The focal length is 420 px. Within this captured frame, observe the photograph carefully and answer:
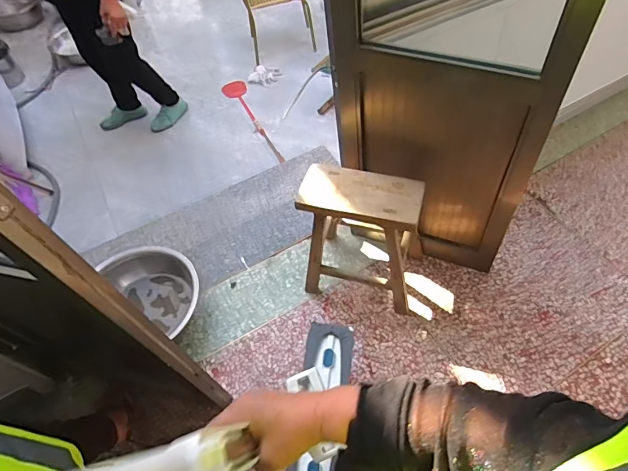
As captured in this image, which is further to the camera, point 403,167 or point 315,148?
point 315,148

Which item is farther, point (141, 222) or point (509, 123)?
point (141, 222)

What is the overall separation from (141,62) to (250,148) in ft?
2.102

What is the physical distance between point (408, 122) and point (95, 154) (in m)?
1.840

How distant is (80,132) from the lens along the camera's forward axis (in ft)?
8.055

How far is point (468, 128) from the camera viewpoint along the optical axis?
1.098 m

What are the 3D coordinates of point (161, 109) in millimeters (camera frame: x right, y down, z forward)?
(-808, -682, 2379)

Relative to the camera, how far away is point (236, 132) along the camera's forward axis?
2.298m

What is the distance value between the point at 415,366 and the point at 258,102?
5.790 ft

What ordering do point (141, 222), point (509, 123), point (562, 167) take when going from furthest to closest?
point (141, 222), point (562, 167), point (509, 123)

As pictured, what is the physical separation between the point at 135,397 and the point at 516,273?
1334 millimetres

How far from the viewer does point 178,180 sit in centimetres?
215.1

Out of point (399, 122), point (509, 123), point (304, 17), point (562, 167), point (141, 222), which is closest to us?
point (509, 123)

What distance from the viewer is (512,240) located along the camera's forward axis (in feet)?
5.097

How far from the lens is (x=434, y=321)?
1.392 metres

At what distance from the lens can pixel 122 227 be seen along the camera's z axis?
2.015m

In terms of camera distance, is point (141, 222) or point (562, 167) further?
point (141, 222)

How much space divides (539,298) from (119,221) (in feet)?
5.978

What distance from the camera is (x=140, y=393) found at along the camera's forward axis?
1.360m

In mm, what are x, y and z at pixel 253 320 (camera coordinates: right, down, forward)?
(-205, 299, 1494)

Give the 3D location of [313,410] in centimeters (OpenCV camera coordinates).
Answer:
(0.1, 15.8, 37.9)

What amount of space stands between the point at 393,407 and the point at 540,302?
49.92 inches

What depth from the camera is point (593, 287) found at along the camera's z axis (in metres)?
1.383
